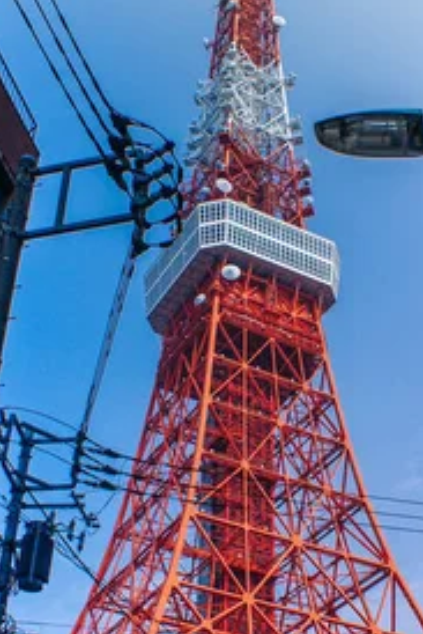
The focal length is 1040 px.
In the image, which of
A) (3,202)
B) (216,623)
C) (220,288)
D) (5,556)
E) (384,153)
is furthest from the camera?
(220,288)

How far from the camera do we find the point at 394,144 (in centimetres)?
579

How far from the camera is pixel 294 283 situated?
1746 inches

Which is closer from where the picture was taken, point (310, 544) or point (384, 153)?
point (384, 153)

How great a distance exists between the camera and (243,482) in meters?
37.8

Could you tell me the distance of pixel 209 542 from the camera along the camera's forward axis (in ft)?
113

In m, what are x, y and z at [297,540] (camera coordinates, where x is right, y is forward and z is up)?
(3.02, 36.23, -7.85)

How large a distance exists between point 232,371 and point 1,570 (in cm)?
2994

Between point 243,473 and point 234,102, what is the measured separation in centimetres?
1952

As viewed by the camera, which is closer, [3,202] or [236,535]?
[3,202]

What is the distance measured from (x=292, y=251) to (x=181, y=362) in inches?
264

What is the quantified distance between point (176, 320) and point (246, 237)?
4959 millimetres

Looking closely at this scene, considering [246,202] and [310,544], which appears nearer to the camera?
[310,544]

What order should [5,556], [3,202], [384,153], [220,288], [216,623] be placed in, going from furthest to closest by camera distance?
1. [220,288]
2. [216,623]
3. [3,202]
4. [5,556]
5. [384,153]

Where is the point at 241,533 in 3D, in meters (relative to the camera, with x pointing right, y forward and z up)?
(1.09, 37.20, -7.79)

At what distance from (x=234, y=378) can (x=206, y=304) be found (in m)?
3.47

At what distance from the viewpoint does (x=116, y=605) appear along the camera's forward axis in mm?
34116

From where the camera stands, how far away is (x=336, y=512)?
124 ft

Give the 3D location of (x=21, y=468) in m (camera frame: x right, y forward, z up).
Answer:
(-2.38, 13.16, -1.91)

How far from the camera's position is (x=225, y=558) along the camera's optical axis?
35063mm

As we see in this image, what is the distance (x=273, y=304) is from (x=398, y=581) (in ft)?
42.5

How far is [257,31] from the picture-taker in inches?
2113

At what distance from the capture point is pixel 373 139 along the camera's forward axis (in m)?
5.79
